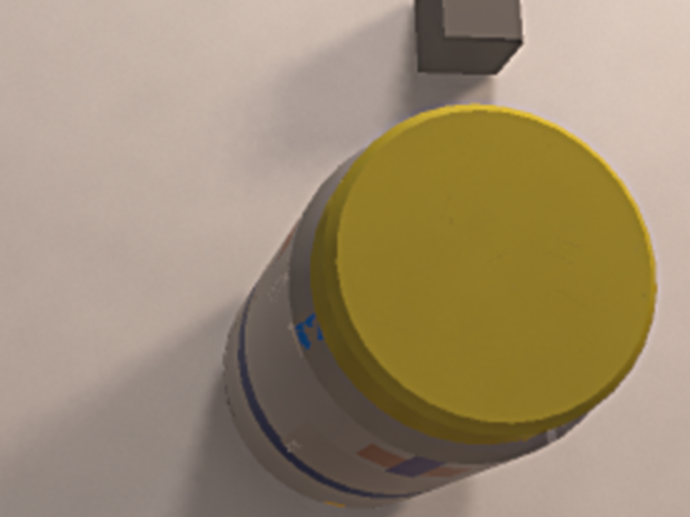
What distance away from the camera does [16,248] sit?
0.337 m

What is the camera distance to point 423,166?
24.8cm

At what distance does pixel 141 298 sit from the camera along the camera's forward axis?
1.120 ft

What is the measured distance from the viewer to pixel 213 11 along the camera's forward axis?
0.368 meters
